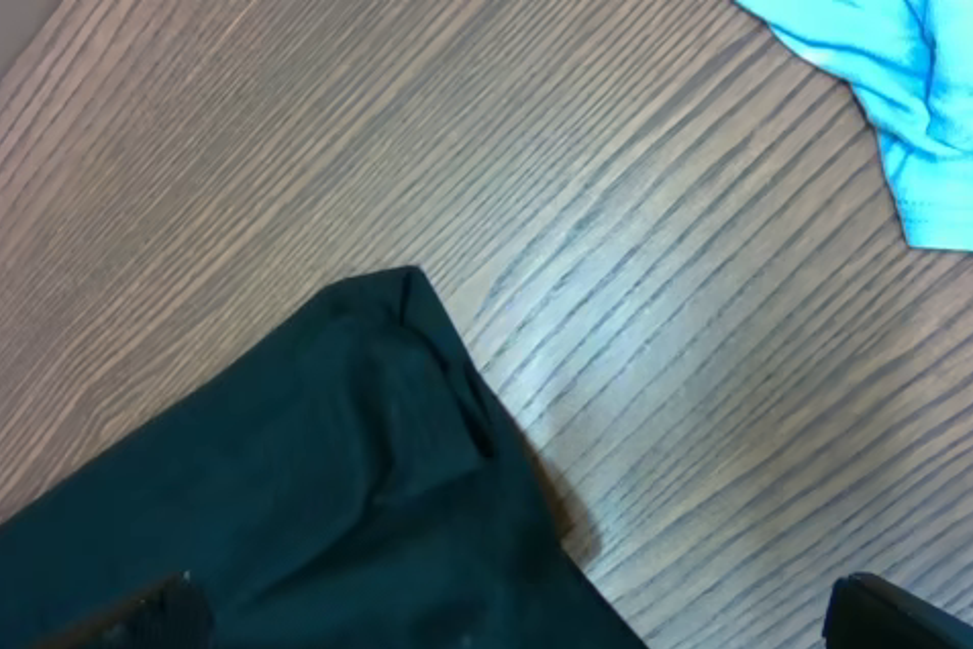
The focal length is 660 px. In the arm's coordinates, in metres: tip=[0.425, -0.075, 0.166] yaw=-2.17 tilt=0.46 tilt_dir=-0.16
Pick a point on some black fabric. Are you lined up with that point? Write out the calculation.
Black fabric: pixel (325, 486)
Where the gripper would land: (608, 448)
Offset right in the image ≈ -0.124 m
Offset up in the image ≈ -0.022 m
Image right, in the arm's axes = (cos(yaw), sin(yaw)) = (cos(-2.17), sin(-2.17)) = (-0.564, -0.826)
Image up, in the arm's axes = (-sin(yaw), cos(yaw)) = (0.826, -0.564)
Move = offset right × image right + offset up × image up = -0.124 × (-0.564, -0.826) + (-0.022) × (0.826, -0.564) = (0.052, 0.115) m
Goal = tip + move = (0.425, -0.075) + (0.052, 0.115) = (0.477, 0.040) m
Distance to move = √(0.052² + 0.115²) = 0.126 m
Lined up (within 0.02 m)? 0.126 ≥ 0.02, so no
